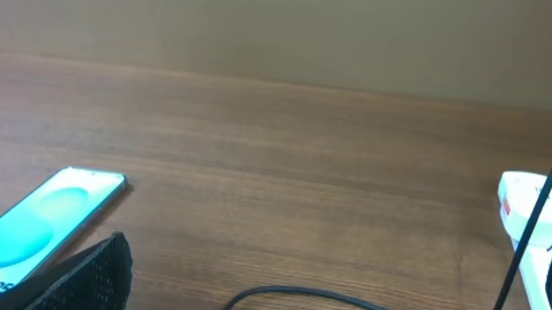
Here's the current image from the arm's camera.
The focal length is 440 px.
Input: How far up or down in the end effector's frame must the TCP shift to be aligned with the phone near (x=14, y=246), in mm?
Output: 159 mm down
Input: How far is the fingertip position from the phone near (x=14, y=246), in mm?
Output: Around 339 mm
